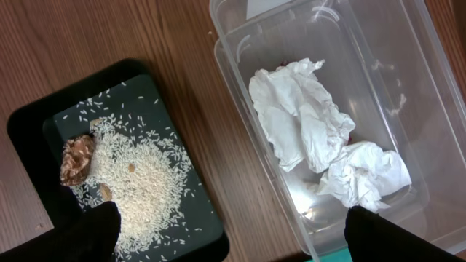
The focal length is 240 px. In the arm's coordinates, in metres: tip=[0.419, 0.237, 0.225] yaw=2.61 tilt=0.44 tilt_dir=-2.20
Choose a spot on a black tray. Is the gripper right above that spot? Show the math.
Black tray: pixel (39, 129)
Where the gripper would land: (225, 152)
Gap right in the picture ~ -0.246 m
Gap up in the picture ~ 0.029 m
Picture right, in the arm's axes = (cos(yaw), sin(yaw)) = (cos(2.61), sin(2.61)) = (-0.862, 0.507)
Picture up, in the arm's axes = (-sin(yaw), cos(yaw)) = (-0.507, -0.862)
Move = gap right * picture right + gap up * picture up = -0.246 * (-0.862, 0.507) + 0.029 * (-0.507, -0.862) = (0.197, -0.150) m
New position = tip + move = (0.419, 0.237) + (0.197, -0.150) = (0.616, 0.087) m
Distance to move = sqrt(0.197**2 + (-0.150)**2) = 0.248 m
Lined up (within 0.02 m)? 0.248 >= 0.02, so no
